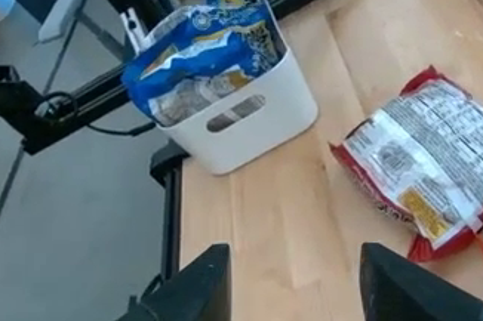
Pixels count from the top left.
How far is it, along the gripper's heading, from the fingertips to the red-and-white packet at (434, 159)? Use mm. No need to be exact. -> 198
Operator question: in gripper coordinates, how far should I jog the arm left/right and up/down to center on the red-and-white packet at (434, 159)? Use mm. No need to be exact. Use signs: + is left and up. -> -105, -40
